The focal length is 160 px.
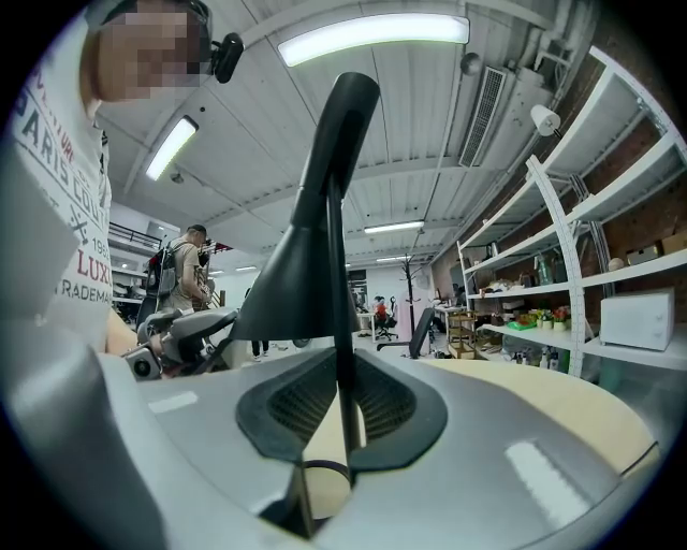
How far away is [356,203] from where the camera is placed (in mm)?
2968

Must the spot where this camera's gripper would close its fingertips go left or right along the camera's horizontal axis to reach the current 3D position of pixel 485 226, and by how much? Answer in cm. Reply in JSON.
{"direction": "right", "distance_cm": 173.3}

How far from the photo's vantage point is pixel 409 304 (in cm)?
231.3

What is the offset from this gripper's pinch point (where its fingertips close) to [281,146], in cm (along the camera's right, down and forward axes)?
(-77.9, -158.9, 151.1)

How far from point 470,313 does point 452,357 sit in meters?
0.820

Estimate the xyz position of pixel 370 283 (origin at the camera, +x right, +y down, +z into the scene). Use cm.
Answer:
(73.1, 32.6, 469.4)

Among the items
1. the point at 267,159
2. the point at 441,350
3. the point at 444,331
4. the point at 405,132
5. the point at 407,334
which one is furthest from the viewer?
the point at 444,331

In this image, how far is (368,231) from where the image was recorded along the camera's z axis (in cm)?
321.3

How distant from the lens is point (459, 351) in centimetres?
210.3

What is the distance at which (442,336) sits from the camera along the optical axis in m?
3.615

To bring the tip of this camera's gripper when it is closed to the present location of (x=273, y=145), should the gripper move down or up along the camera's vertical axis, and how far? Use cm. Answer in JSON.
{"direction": "up", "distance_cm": 159.2}

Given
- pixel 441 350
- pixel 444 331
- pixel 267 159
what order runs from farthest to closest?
pixel 444 331 > pixel 441 350 > pixel 267 159

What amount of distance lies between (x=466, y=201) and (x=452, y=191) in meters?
0.558

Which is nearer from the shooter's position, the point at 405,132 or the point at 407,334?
the point at 405,132

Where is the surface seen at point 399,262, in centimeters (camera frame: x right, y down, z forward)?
(157.5, -27.2, 459.1)

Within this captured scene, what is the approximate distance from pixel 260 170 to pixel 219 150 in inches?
24.57

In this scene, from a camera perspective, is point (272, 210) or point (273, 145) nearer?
point (273, 145)

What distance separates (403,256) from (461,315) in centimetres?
252.0

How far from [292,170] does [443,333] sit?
195.97 inches

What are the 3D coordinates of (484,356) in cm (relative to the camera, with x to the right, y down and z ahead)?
(189.1, 114.9, 165.8)

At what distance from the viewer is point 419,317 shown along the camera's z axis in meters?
2.212

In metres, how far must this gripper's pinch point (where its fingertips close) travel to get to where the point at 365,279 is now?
4.669

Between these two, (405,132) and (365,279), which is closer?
(405,132)

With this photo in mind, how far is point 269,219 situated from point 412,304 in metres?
3.267

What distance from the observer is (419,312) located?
223.9cm

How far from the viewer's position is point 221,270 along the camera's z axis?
16.656 ft

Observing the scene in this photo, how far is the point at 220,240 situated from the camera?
3924 millimetres
